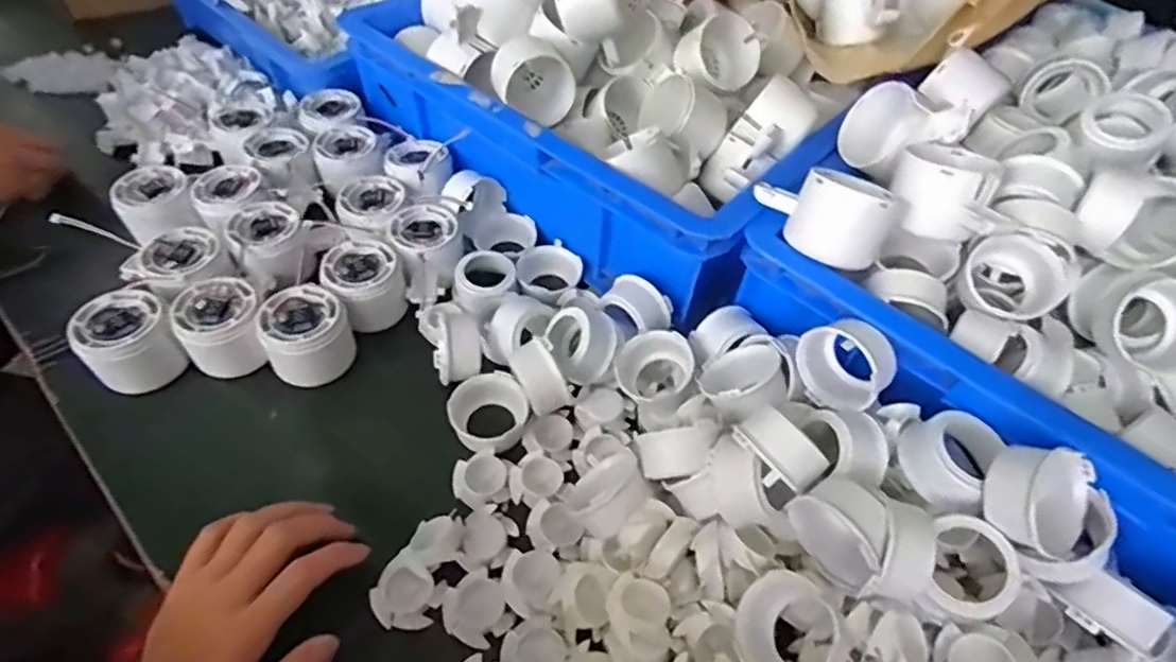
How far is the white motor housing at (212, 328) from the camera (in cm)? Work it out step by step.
Edges: (220, 276), (220, 379)
True size ≈ 7.4 cm
Size in pixels = 379 - 276 = 103 px
Focal length ≈ 620 px
Distance from the camera = focal length * true size / size in pixels = 620 * 7.4 / 103 = 44.5 cm
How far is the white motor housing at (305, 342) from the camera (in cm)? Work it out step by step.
Edges: (305, 284), (305, 388)
True size ≈ 7.5 cm
Size in pixels = 388 - 284 = 104 px
Distance from the camera = focal length * true size / size in pixels = 620 * 7.5 / 104 = 44.7 cm
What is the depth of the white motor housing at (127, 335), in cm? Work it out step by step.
Edges: (104, 293), (149, 393)
True size ≈ 7.7 cm
Size in pixels = sqrt((149 - 104)^2 + (393 - 293)^2) = 110 px
Distance from the camera = focal length * true size / size in pixels = 620 * 7.7 / 110 = 43.4 cm
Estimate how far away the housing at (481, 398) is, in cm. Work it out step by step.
Edges: (446, 411), (530, 411)
True size ≈ 5.9 cm
Size in pixels = 530 - 446 = 84 px
Distance from the camera = focal length * true size / size in pixels = 620 * 5.9 / 84 = 43.5 cm
